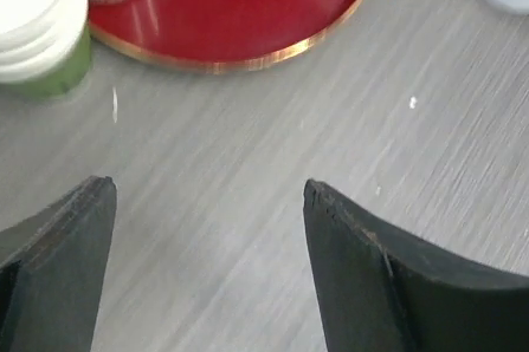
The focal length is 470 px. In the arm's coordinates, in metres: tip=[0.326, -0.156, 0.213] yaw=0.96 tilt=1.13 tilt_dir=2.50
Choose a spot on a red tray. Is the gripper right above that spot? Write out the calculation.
Red tray: pixel (249, 4)
Going straight down, the gripper lands at: (191, 221)
Error right in the picture ≈ 0.045 m
Error up in the picture ≈ 0.176 m
Picture right, in the arm's axes = (cos(yaw), sin(yaw)) = (cos(0.96), sin(0.96)) = (0.574, 0.819)
Picture up, in the arm's axes = (-sin(yaw), cos(yaw)) = (-0.819, 0.574)
Move = error right · picture right + error up · picture up = 0.045 · (0.574, 0.819) + 0.176 · (-0.819, 0.574) = (-0.118, 0.138) m
Goal = tip + move = (0.326, -0.156) + (-0.118, 0.138) = (0.208, -0.018) m
Distance to move = √((-0.118)² + 0.138²) = 0.182 m
Lined up (within 0.02 m)? 0.182 ≥ 0.02, so no
